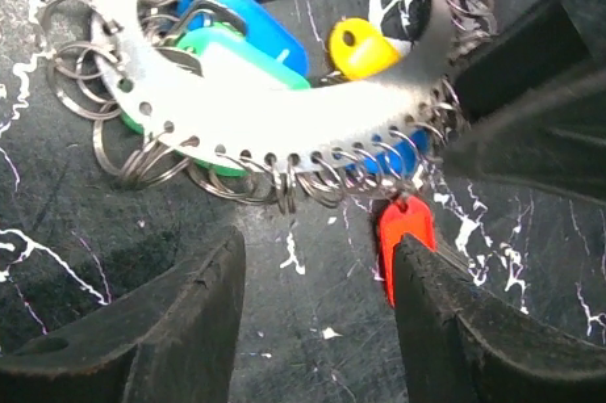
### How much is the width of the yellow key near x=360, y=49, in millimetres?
roughly 22 millimetres

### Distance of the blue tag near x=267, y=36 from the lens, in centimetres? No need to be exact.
roughly 18 centimetres

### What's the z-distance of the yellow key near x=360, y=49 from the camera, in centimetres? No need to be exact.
roughly 20 centimetres

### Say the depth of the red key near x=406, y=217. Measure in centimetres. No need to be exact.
roughly 22 centimetres

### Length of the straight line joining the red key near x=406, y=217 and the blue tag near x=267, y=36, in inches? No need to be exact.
roughly 3 inches

